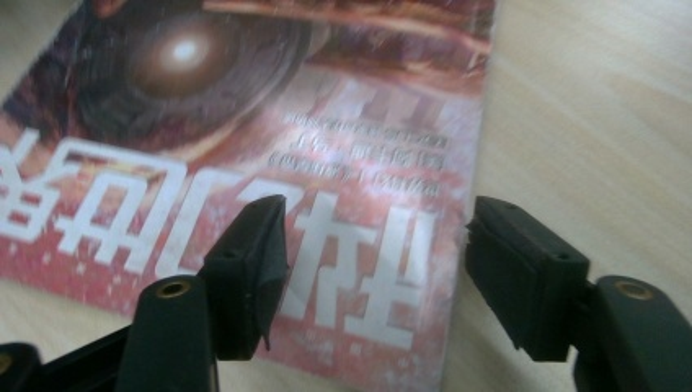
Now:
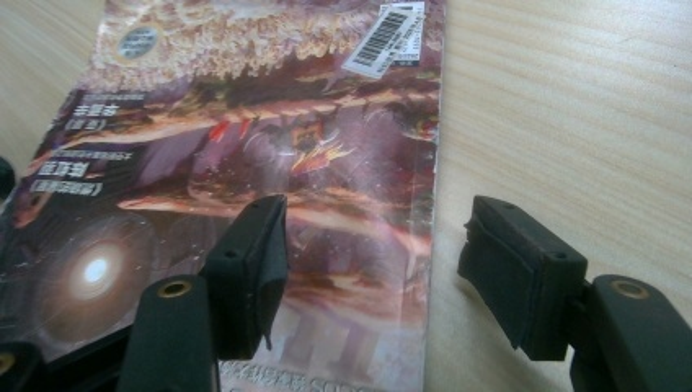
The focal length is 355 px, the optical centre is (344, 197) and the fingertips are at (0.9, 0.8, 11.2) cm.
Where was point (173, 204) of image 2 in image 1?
[258, 4]
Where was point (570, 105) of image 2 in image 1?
out of view
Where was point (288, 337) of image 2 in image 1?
[365, 102]
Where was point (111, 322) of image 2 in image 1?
[203, 88]
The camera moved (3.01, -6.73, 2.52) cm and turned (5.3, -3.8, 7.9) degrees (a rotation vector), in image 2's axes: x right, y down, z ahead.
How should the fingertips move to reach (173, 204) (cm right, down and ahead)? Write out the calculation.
Match in image 1: (258, 4)
Lens distortion: small
Without the rotation = (258, 4) rotated by (-5.3, 3.8, -7.9) degrees = (264, 58)
Parallax in y = 58 - 204 = -146 px
Pixels from centre = 58 - 197 = -139 px
Depth = (focal length * move down - pixels from centre * move ahead) / parallax = (355 * (-6.73) - (-139) * 2.52) / (-146) = (-2389.15 - (-350.28)) / (-146) = -2038.87 / (-146) = 14.0 cm
Right of the camera = (x - centre x) * depth / focal length = (173 - 344) * 14.0 / 355 = -6.7 cm
Down from the camera = (y - centre y) * depth / focal length = (204 - 197) * 14.0 / 355 = 0.3 cm
Offset = (right, down, depth) - fingertips = (-6.7, 0.3, 14.0) - (0.9, 0.8, 11.2) = (-7.6, -0.5, 2.8) cm
Would closing now pinch that exact spot? no
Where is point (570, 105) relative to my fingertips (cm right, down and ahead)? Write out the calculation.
Match in image 1: out of view, so can't triangulate
Depth ~ 12.9 cm
Right of the camera = (x - centre x) * depth / focal length = (570 - 344) * 12.9 / 355 = 8.2 cm
Down from the camera = (y - centre y) * depth / focal length = (105 - 197) * 12.9 / 355 = -3.3 cm
Offset = (right, down, depth) - fingertips = (8.2, -3.3, 12.9) - (0.9, 0.8, 11.2) = (7.3, -4.1, 1.7) cm
Would closing now pinch that exact spot? no
